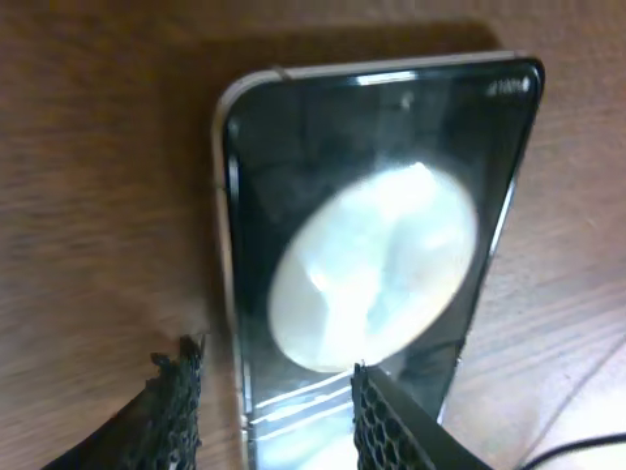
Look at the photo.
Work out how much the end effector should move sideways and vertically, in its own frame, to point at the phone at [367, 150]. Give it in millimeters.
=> Right 16 mm, then up 52 mm.
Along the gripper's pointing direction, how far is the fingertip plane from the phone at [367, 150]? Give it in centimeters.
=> 0.5 cm.
